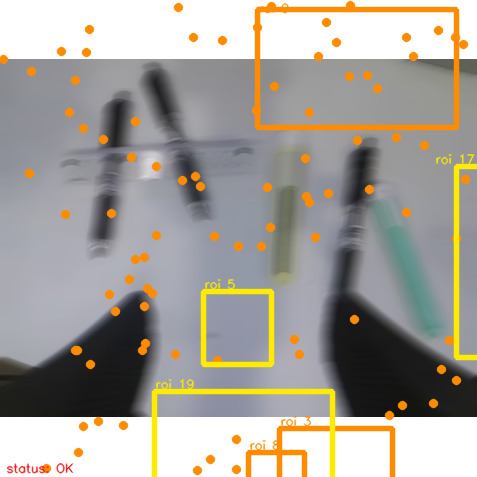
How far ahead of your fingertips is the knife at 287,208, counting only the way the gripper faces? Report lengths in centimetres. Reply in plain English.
17.9 cm ahead.
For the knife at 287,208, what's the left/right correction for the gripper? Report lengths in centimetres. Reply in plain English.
It's 4.6 cm to the right.
